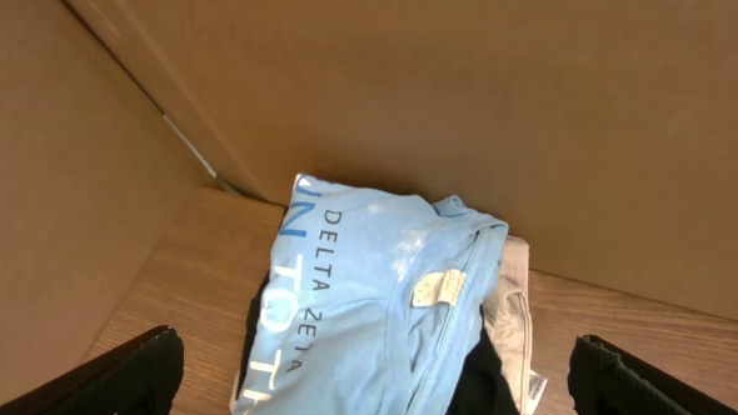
more remote of the spot at (606, 34) and the spot at (123, 395): The spot at (606, 34).
the spot at (90, 19) range from camera: 0.364 m.
camera depth of the spot at (596, 134): 0.264 m.
the spot at (505, 306) camera range: 0.383 m.
distance camera to the spot at (678, 264): 0.372 m.
the spot at (10, 181) camera depth: 0.366 m.
